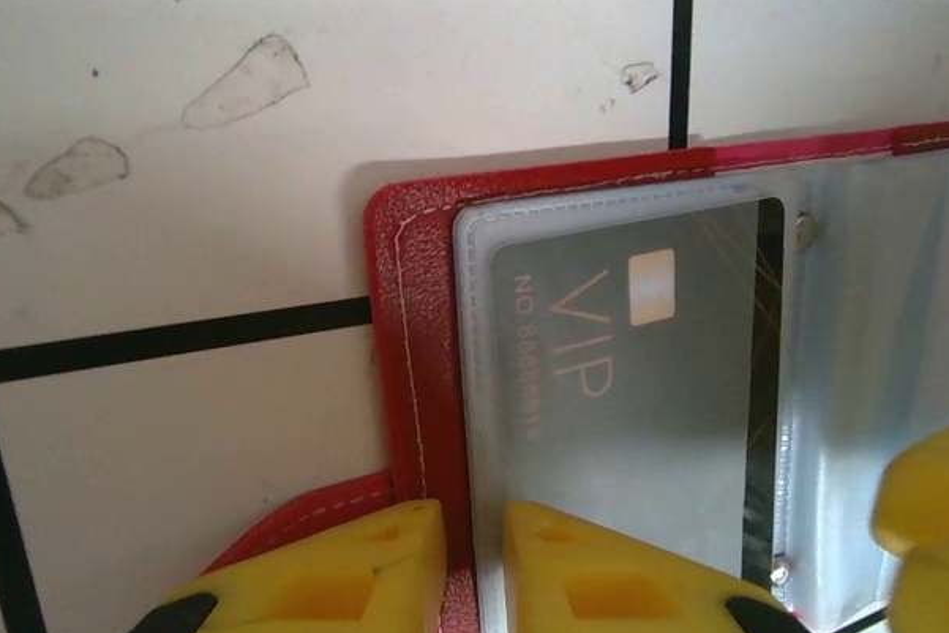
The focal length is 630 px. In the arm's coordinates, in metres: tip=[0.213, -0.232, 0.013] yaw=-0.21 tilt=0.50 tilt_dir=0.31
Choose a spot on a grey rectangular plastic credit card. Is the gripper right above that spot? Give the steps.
Grey rectangular plastic credit card: pixel (622, 393)
Where the gripper would land: (470, 529)
Gap right in the image: about 0.025 m
Gap up in the image: about 0.019 m
Image right, in the arm's axes = (cos(yaw), sin(yaw)) = (cos(-0.21), sin(-0.21)) = (0.978, -0.208)
Image up, in the arm's axes = (-sin(yaw), cos(yaw)) = (0.208, 0.978)
Move = gap right * image right + gap up * image up = 0.025 * (0.978, -0.208) + 0.019 * (0.208, 0.978) = (0.028, 0.013) m
Goal = tip + move = (0.213, -0.232) + (0.028, 0.013) = (0.241, -0.219) m
Distance to move = sqrt(0.028^2 + 0.013^2) = 0.031 m
Lined up (within 0.02 m)? 0.031 >= 0.02, so no
